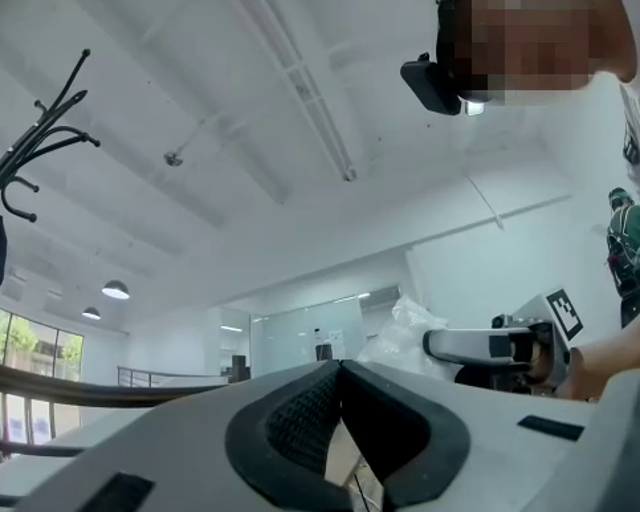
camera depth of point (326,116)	2239 millimeters
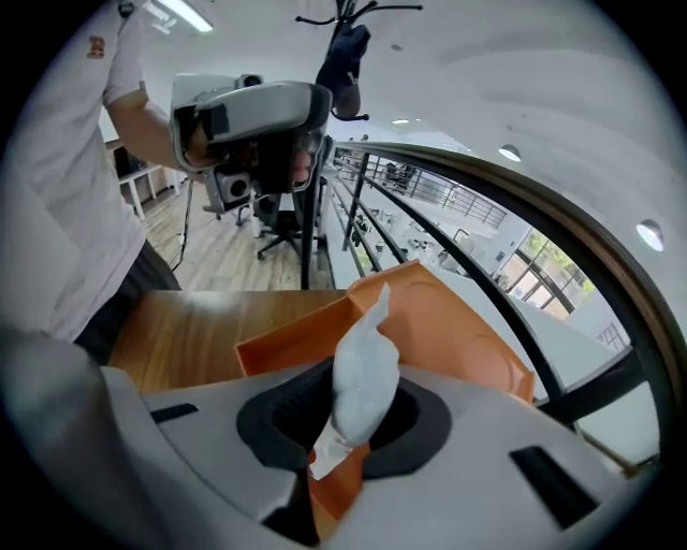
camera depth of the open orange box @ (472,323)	174 millimeters
